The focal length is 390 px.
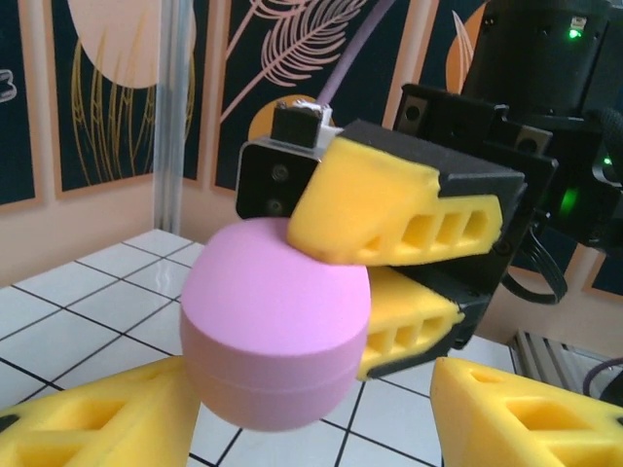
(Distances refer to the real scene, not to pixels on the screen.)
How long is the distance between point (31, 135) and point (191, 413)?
595 millimetres

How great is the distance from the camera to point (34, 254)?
57.5 centimetres

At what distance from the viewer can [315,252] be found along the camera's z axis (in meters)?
0.091

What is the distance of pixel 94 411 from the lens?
6.9 cm

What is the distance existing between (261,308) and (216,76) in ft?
2.430

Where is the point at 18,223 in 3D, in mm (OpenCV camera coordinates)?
(-412, -18, 538)

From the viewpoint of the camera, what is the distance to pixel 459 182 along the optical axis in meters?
0.098

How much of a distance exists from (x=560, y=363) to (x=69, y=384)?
2.216ft

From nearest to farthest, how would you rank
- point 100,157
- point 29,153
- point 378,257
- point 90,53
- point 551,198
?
point 378,257
point 551,198
point 29,153
point 90,53
point 100,157

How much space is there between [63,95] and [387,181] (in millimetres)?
622

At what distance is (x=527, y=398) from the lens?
7.2cm

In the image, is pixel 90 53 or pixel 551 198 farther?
pixel 90 53

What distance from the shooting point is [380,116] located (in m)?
0.656

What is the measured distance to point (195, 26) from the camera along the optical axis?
709mm

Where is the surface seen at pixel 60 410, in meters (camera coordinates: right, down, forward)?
(-0.043, 0.030, 0.066)

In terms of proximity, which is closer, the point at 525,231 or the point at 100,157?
the point at 525,231

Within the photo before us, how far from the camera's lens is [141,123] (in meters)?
0.716

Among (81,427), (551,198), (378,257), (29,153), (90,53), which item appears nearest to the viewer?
(81,427)

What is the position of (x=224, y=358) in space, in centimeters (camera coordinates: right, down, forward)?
(-1.5, 2.2, 6.9)

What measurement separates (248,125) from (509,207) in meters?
0.674

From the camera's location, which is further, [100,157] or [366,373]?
[100,157]

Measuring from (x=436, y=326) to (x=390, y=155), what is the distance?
0.064 meters

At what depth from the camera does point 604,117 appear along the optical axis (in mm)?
195
